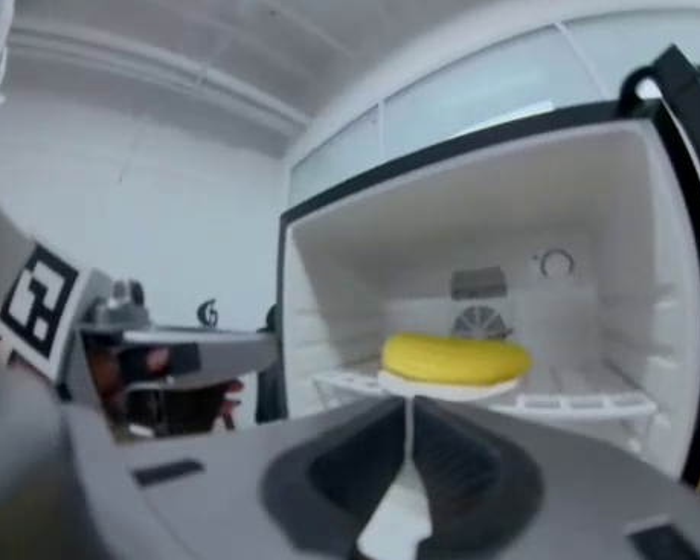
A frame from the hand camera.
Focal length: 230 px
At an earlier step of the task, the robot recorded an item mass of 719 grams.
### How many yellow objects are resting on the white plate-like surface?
One

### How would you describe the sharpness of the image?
Slightly blurry

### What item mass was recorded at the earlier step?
719 grams

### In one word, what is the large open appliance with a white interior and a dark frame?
Refrigerator

### the corn at (455,356) or the spot at pixel (491,273) nearer to camera
The corn at (455,356)

### distance from the corn at (455,356) to the spot at pixel (549,217)? No need to be exact.
Approximately 20 cm

